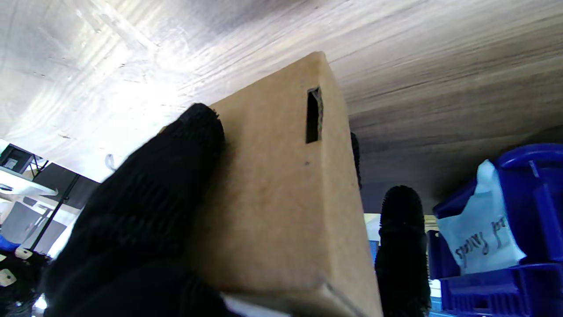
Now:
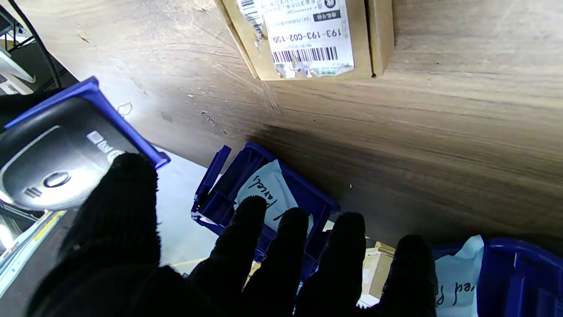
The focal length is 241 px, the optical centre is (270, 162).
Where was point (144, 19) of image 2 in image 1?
[91, 96]
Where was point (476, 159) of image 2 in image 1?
[422, 81]
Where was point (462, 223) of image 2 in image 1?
[462, 156]
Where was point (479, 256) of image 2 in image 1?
[496, 183]
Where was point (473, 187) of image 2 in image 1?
[443, 112]
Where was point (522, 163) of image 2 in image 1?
[466, 62]
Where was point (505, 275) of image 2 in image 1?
[529, 190]
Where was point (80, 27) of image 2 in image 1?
[57, 128]
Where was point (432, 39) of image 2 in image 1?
out of view
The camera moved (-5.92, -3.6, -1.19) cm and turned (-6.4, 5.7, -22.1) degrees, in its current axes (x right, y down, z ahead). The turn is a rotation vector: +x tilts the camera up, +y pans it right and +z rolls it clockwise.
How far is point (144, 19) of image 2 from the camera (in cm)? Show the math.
In image 1: (91, 96)
Lens distortion: small
Without the rotation = (91, 96) rotated by (6.4, -5.7, 22.1) degrees = (90, -18)
Shift in x = 90 − 144 = -54 px
Pixels from centre = 90 − 270 = -180 px
Depth = (focal length × move right − pixels from centre × move ahead) / shift = (241 × (-5.92) − (-180) × (-1.19)) / (-54) = (-1426.72 − 214.2) / (-54) = -1640.92 / (-54) = 30.4 cm
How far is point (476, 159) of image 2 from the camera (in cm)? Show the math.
In image 1: (422, 81)
Lens distortion: small
Without the rotation = (422, 81) rotated by (6.4, -5.7, 22.1) degrees = (418, 114)
Shift in x = 418 − 476 = -58 px
Pixels from centre = 418 − 270 = 148 px
Depth = (focal length × move right − pixels from centre × move ahead) / shift = (241 × (-5.92) − 148 × (-1.19)) / (-58) = (-1426.72 − (-176.12)) / (-58) = -1250.6 / (-58) = 21.6 cm
